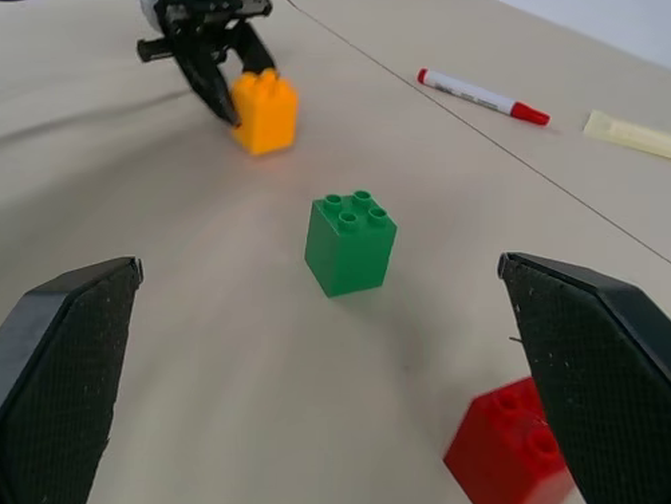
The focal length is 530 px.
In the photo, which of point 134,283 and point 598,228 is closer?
point 134,283

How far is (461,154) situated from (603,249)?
0.408 ft

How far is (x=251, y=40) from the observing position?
379 millimetres

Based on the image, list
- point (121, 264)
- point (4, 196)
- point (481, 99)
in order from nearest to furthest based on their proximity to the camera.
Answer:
1. point (121, 264)
2. point (4, 196)
3. point (481, 99)

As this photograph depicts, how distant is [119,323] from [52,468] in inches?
1.20

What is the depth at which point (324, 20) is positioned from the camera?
2.148 ft

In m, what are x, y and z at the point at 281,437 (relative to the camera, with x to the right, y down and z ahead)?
(-0.020, 0.070, 0.199)

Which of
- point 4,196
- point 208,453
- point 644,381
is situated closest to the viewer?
point 644,381

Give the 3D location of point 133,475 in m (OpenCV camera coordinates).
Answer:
(-0.070, 0.077, 0.179)

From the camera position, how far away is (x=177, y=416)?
0.655 feet

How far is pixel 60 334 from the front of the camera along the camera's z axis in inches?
2.61

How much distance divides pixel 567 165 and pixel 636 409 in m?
0.382

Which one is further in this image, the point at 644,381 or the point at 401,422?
the point at 401,422

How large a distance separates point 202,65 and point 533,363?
0.315 m

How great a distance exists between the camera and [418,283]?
0.282 metres

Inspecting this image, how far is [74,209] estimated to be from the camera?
0.294 meters

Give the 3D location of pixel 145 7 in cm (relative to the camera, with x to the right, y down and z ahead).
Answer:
(-13.0, -16.8, 34.7)

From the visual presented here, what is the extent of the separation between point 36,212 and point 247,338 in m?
0.153

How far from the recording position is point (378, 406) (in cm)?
21.7

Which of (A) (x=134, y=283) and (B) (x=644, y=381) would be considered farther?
(A) (x=134, y=283)

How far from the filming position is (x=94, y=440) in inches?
2.96

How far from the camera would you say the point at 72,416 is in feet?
0.226

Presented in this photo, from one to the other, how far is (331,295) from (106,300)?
183 mm
